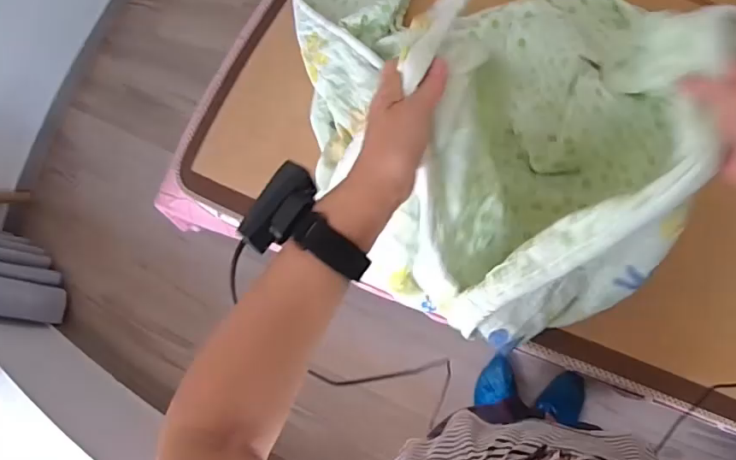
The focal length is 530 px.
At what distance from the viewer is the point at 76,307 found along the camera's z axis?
72.56 inches

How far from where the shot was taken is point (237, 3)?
2173 millimetres

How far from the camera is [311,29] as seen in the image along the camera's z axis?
114.5cm

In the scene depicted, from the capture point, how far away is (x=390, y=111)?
1.250 ft

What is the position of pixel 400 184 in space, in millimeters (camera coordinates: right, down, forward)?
(24, -34, 392)

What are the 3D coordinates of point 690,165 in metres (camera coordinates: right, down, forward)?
(0.247, -0.056, 0.355)

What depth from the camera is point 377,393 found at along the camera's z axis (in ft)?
4.689

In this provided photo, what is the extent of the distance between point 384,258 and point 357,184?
451 millimetres

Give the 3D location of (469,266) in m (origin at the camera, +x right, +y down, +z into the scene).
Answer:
(0.145, 0.052, 0.745)

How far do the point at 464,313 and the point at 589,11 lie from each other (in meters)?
0.702

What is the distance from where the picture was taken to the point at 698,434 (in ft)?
3.858

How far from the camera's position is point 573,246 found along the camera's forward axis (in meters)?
0.558

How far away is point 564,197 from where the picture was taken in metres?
0.915

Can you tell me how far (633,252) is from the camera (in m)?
0.572

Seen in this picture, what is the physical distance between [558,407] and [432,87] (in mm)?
1117
